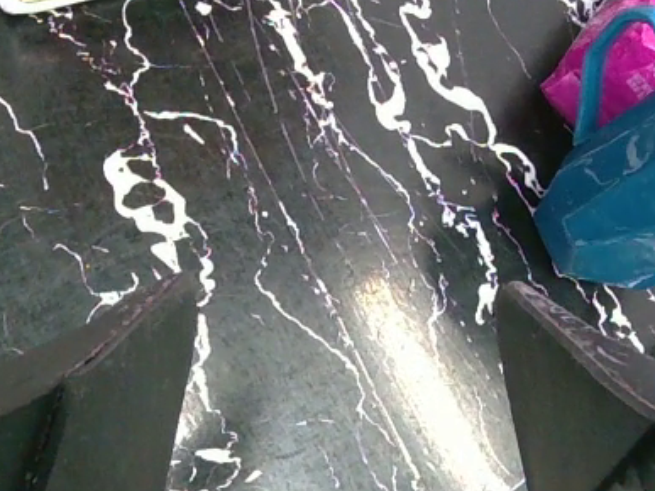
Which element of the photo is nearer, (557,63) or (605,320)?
(605,320)

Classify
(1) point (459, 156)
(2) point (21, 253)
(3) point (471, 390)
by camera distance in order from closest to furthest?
1. (2) point (21, 253)
2. (3) point (471, 390)
3. (1) point (459, 156)

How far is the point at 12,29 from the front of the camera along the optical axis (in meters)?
0.268

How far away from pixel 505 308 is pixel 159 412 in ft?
0.249

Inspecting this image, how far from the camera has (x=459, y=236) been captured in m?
0.317

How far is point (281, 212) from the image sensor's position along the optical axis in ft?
0.944

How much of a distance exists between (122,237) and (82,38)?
0.089 m

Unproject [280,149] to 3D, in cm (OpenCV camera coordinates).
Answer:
(-2.1, -4.3, 29.6)

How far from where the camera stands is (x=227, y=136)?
0.289 meters

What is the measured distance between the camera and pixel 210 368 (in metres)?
0.259

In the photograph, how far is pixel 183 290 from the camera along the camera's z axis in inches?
5.40

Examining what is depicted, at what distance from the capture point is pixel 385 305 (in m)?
0.292

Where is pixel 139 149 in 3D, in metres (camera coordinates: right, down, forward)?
(-0.077, -0.040, 0.273)

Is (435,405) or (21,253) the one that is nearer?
(21,253)

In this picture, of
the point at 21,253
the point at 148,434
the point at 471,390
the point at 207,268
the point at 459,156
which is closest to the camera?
the point at 148,434

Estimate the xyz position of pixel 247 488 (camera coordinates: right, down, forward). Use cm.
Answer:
(-2.9, 9.0, 25.2)

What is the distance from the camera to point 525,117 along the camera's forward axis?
0.353 metres

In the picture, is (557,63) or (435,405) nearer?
(435,405)

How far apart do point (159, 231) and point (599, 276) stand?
200 millimetres

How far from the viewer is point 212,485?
248mm

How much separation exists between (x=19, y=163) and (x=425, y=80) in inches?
7.66

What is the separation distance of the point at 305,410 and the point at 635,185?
0.162 m

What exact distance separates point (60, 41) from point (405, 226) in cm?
16.9
